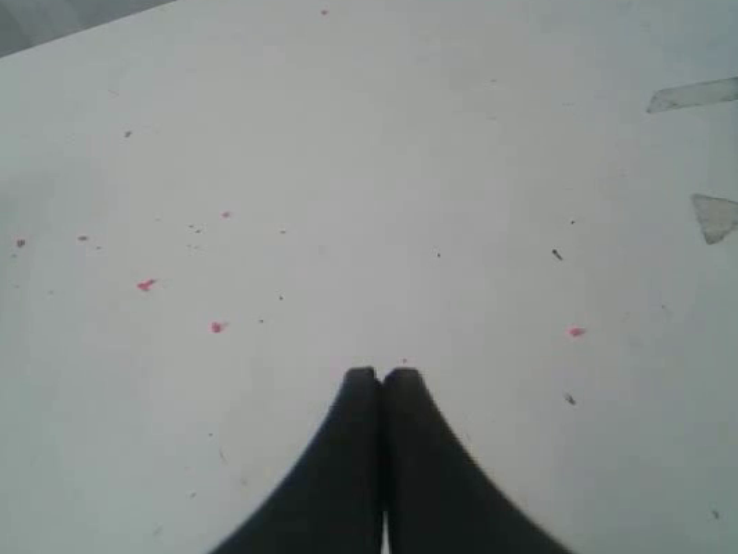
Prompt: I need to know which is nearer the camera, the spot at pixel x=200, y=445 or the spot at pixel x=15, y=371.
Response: The spot at pixel x=200, y=445

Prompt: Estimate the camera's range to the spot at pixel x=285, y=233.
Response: 37.1 centimeters

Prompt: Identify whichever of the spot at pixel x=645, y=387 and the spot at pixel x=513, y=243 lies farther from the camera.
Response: The spot at pixel x=513, y=243

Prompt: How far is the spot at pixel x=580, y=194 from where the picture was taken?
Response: 33.5 centimeters

